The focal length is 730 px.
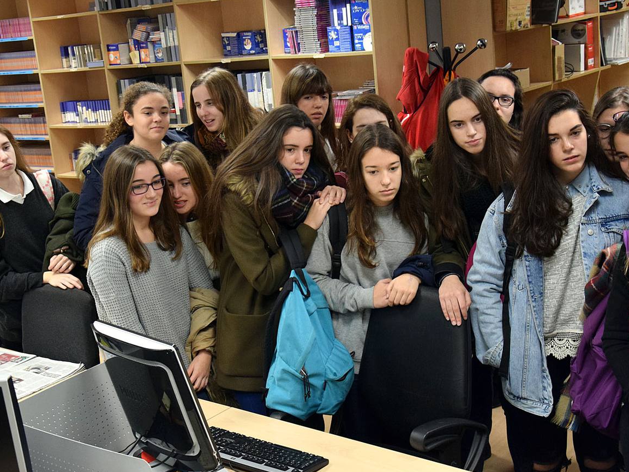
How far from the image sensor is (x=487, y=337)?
2.29 m

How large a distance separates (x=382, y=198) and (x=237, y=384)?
2.73ft

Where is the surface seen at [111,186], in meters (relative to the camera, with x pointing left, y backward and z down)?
(0.71, -2.58, -0.17)

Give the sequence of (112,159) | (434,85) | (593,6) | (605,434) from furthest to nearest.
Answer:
(593,6) > (434,85) > (112,159) > (605,434)

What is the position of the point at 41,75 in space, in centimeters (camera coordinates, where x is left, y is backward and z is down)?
(248, -665, -146)

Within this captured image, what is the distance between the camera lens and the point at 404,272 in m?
2.35

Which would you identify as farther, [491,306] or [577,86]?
[577,86]

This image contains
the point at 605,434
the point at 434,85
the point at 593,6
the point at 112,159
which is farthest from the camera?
the point at 593,6

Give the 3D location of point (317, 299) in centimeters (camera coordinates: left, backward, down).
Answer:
(-1, -240, 21)

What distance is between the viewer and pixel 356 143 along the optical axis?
2.47 meters

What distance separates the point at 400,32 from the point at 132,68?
2.73 meters

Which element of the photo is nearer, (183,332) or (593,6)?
(183,332)

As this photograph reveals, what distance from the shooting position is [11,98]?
7.13m

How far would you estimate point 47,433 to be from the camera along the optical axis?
67.0 inches

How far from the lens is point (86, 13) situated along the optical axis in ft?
20.2

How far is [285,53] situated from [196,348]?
3017 mm

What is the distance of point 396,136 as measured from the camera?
8.09ft

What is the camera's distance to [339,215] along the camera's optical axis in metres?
2.53

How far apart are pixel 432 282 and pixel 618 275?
0.59 metres

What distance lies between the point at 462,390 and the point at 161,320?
3.59 feet

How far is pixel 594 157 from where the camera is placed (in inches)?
88.4

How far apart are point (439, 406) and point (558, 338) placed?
1.38ft

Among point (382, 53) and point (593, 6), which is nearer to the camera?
point (382, 53)
